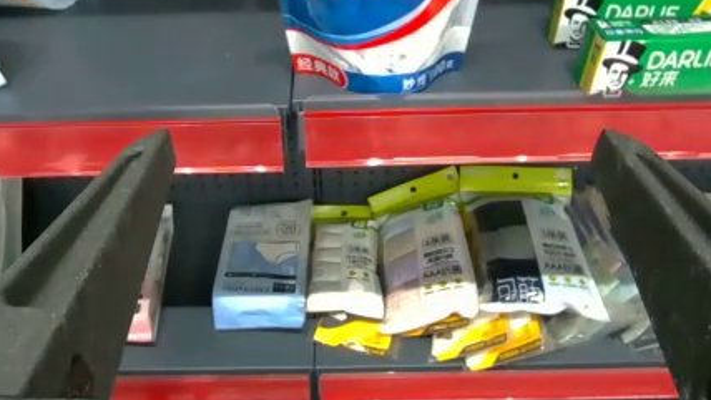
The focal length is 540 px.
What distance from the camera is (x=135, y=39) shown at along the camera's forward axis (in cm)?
45.1

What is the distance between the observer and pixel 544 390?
0.719 metres

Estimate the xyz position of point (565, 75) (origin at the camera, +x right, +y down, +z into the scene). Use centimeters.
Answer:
(15.3, -9.1, 39.4)

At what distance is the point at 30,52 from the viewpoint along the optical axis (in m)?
0.437

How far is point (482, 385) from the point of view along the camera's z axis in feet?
2.349

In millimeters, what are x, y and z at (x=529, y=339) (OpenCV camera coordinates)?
(212, 169, 682)

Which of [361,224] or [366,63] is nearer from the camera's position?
[366,63]

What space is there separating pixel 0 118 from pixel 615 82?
1.424 feet

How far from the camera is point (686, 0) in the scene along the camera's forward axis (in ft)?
1.321

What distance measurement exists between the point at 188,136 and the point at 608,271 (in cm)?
61.9

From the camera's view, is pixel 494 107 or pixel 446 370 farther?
pixel 446 370

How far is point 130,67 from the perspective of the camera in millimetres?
421

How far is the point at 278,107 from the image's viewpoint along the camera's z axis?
0.376 meters

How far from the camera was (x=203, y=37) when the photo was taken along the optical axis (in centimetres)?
45.3

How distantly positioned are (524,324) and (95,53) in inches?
22.01

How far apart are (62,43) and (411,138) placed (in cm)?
31.1

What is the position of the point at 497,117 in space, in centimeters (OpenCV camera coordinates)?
(9.7, -5.7, 37.2)

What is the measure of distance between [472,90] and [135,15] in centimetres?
31.3

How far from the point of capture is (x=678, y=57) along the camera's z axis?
36.4 centimetres

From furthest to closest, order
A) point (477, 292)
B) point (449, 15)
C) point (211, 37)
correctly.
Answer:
point (477, 292) → point (211, 37) → point (449, 15)

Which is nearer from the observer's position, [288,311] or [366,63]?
[366,63]

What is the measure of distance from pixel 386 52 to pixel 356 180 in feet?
1.660

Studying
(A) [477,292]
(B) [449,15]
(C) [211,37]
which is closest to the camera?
(B) [449,15]
